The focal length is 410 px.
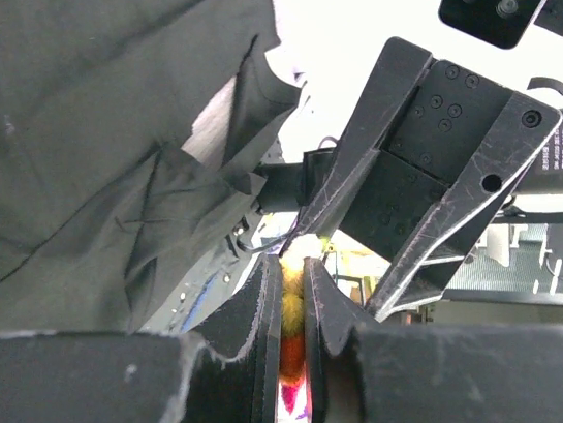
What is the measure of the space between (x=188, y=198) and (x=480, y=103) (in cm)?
23.5

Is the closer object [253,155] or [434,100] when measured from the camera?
[434,100]

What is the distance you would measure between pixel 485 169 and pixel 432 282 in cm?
6.2

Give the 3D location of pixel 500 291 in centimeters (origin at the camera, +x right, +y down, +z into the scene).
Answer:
(248.6, 90.3, 446.5)

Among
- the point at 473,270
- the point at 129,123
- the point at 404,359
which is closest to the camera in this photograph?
the point at 404,359

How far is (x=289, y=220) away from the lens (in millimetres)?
619

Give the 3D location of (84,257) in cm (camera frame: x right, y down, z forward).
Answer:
(-12.6, 2.9, 26.4)

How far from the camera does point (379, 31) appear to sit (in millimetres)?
638

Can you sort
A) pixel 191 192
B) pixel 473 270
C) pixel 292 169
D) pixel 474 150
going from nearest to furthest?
pixel 474 150 → pixel 191 192 → pixel 292 169 → pixel 473 270

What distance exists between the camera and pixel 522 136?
0.167 meters

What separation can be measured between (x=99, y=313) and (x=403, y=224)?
0.213 m

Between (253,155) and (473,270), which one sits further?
(473,270)

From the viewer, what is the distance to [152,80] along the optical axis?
341mm

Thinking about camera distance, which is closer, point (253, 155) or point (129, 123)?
point (129, 123)

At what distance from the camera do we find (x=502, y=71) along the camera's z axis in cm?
62.1

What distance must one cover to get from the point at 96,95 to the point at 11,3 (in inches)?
2.71

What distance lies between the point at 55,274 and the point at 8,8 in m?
0.152

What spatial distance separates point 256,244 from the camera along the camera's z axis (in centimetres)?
52.9

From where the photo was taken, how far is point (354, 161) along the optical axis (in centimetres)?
17.3

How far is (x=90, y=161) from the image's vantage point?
28.3cm

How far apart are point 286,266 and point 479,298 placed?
4.969m

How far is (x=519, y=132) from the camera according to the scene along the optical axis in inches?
6.61

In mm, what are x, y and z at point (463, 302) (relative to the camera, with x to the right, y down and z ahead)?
(2175, 1087, 4734)
